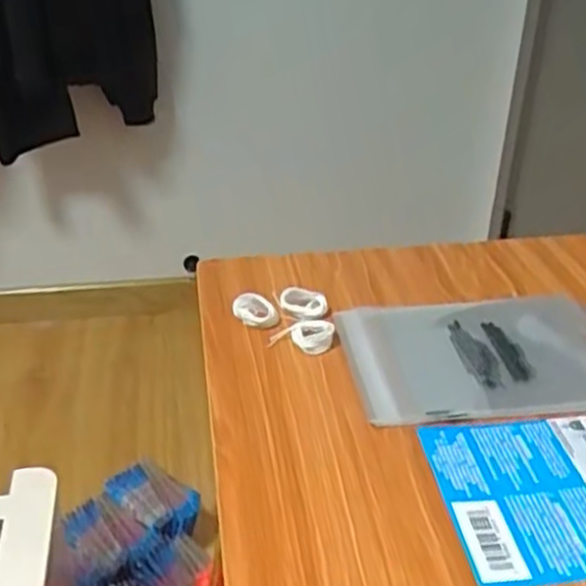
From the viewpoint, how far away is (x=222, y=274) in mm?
602

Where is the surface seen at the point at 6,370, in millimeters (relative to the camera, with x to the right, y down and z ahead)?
(-637, 172, 1700)

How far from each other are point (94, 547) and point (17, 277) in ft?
2.965

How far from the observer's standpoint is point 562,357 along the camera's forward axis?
1.687 ft

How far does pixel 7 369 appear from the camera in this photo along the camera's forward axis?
1703mm

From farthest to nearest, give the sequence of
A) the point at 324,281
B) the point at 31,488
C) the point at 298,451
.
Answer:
the point at 31,488 → the point at 324,281 → the point at 298,451

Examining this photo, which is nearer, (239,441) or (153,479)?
(239,441)

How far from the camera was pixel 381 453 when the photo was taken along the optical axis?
1.449 ft

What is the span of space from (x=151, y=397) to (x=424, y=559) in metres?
1.334

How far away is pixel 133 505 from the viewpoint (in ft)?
4.154

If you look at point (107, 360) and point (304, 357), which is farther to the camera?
point (107, 360)

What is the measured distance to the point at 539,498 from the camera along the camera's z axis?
1.348ft

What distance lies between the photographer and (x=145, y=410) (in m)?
1.641

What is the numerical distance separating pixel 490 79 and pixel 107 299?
1.069 meters

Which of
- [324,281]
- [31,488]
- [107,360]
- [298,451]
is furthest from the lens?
[107,360]

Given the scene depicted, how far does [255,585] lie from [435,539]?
0.314 ft

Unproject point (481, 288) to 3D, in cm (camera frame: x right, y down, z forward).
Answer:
(15.1, -0.4, 60.7)

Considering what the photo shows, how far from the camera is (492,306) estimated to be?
1.871 feet

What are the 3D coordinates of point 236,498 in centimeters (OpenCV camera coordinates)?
(-3.0, 11.0, 40.6)

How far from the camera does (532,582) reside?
367 millimetres

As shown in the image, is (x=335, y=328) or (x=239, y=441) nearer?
(x=239, y=441)

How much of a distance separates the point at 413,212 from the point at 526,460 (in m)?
1.573

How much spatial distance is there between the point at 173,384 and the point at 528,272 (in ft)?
3.793
